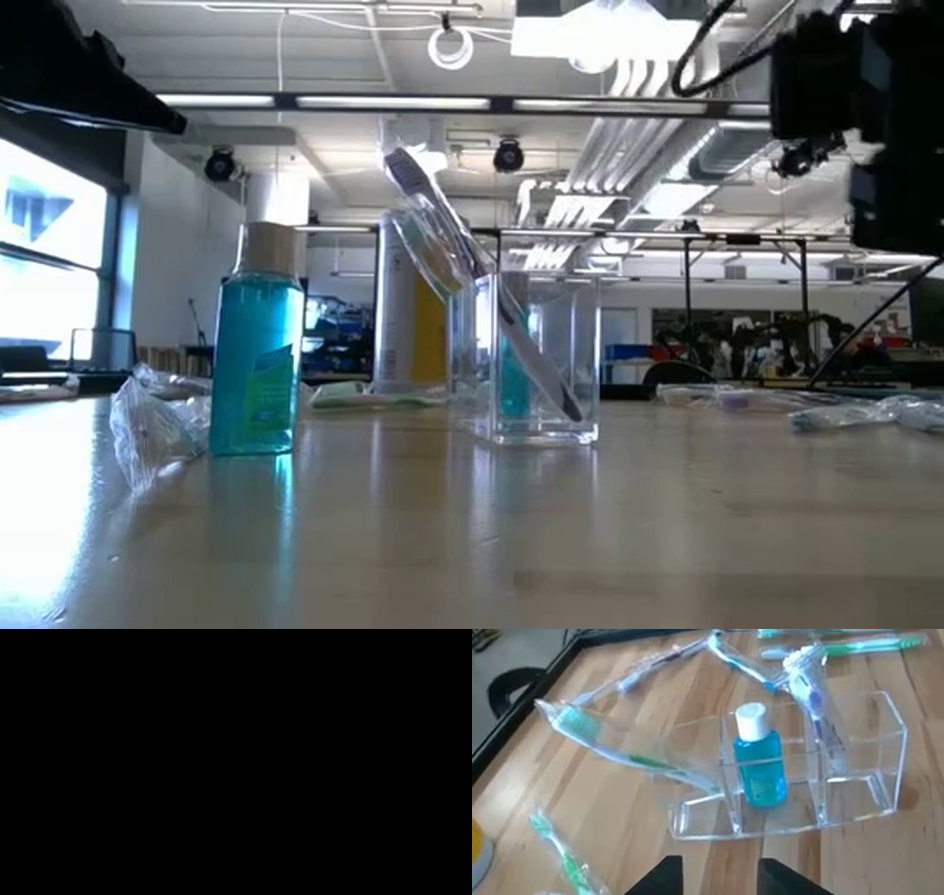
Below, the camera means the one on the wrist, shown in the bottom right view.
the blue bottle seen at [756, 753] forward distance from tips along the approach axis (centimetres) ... 23.2
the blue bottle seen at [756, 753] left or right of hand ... right
